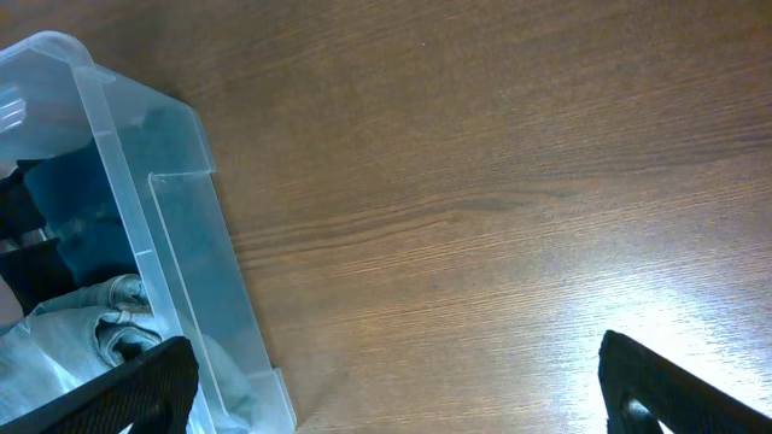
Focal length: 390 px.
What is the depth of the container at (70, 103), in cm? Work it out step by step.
Physical span ≈ 36.5 cm
Opposite edges: (26, 39), (291, 405)
Apparent span = √((291 - 26)² + (405 - 39)²) = 452 px
Distance = focal length × physical span / apparent span = 390 × 36.5 / 452 = 31.5 cm
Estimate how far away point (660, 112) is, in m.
0.311
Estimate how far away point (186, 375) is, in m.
0.091
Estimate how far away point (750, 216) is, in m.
0.306
